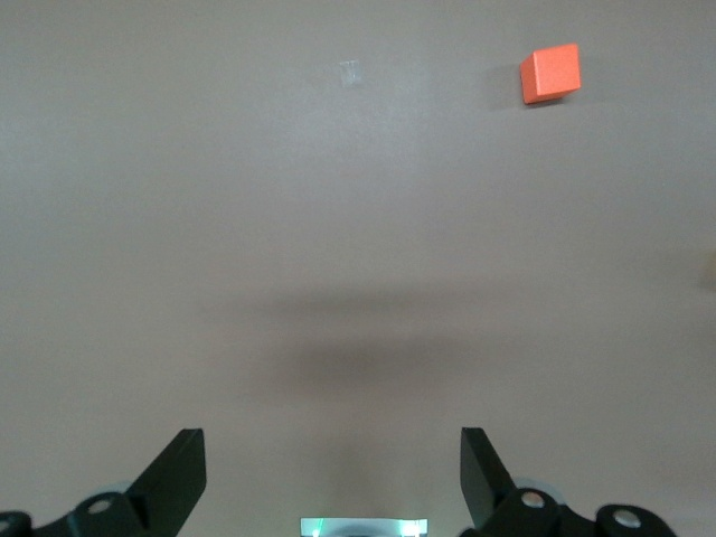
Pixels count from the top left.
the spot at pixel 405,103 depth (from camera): 0.542 meters
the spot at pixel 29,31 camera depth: 0.542 meters
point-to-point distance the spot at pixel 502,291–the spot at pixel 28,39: 0.689 meters
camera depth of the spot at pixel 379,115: 0.546 meters
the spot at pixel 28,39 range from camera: 0.544 meters
